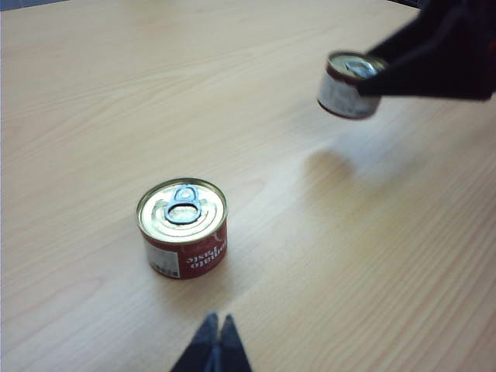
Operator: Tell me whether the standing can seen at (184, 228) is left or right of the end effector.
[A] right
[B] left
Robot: B
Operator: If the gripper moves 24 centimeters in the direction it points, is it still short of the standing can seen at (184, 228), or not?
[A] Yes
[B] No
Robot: B
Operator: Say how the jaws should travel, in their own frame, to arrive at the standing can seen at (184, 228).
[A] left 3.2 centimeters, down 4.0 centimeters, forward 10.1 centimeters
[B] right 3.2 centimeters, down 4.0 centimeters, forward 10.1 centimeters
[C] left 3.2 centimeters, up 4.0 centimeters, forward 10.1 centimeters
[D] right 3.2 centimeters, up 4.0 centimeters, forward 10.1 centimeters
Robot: A
